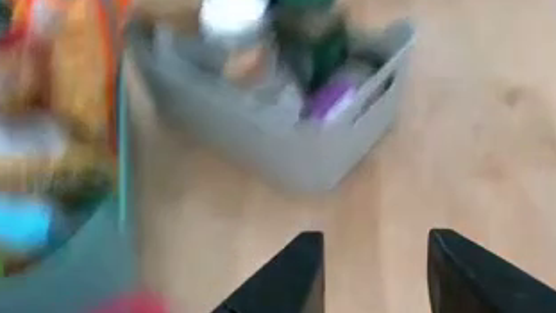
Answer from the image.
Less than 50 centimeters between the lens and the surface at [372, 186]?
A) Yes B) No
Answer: A
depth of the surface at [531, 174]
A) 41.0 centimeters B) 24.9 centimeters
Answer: A
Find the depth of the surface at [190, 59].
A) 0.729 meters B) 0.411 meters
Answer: B
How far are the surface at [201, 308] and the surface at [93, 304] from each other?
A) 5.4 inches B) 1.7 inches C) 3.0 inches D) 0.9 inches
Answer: C
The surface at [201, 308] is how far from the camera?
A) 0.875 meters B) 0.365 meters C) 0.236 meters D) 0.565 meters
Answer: B
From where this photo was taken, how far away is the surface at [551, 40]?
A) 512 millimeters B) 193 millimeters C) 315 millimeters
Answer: A
